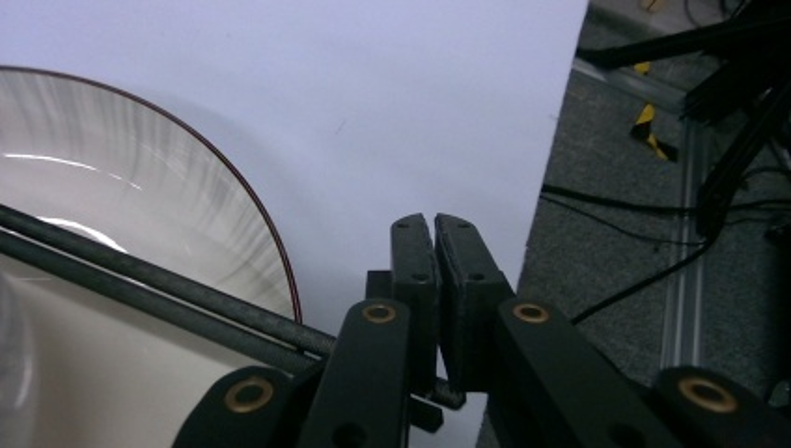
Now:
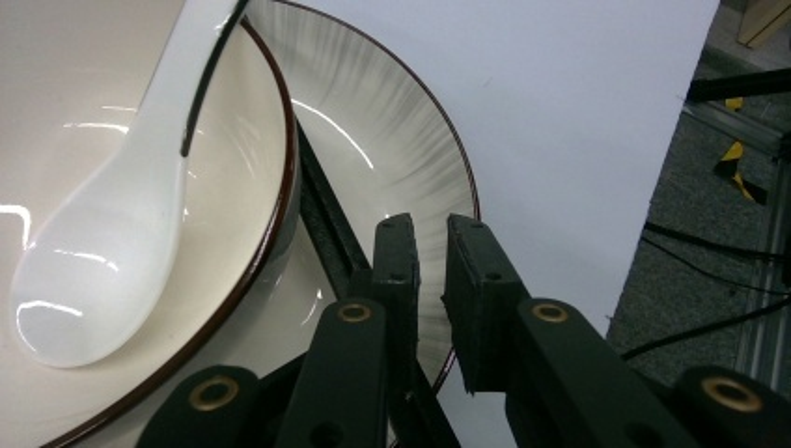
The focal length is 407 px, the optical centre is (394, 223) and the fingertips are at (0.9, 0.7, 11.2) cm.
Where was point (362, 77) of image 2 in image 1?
[167, 155]
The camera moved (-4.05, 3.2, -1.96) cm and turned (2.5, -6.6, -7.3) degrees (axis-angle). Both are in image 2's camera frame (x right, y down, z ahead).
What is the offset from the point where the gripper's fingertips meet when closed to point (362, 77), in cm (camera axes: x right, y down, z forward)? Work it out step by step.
Match in image 1: (167, 155)
Lens distortion: small
Without the rotation = (167, 155) rotated by (-2.5, 6.6, 7.3) degrees = (235, 153)
Disparity in x = 235 - 362 = -127 px
Pixels from centre = 235 - 394 = -159 px
Depth = (focal length * move right - pixels from centre * move ahead) / disparity = (407 * (-4.05) - (-159) * (-1.96)) / (-127) = (-1648.35 - 311.64) / (-127) = -1959.99 / (-127) = 15.4 cm
Right of the camera = (x - centre x) * depth / focal length = (362 - 394) * 15.4 / 407 = -1.2 cm
Down from the camera = (y - centre y) * depth / focal length = (77 - 223) * 15.4 / 407 = -5.5 cm
Offset = (right, down, depth) - fingertips = (-1.2, -5.5, 15.4) - (0.9, 0.7, 11.2) = (-2.1, -6.2, 4.2) cm
Between the fingers? no
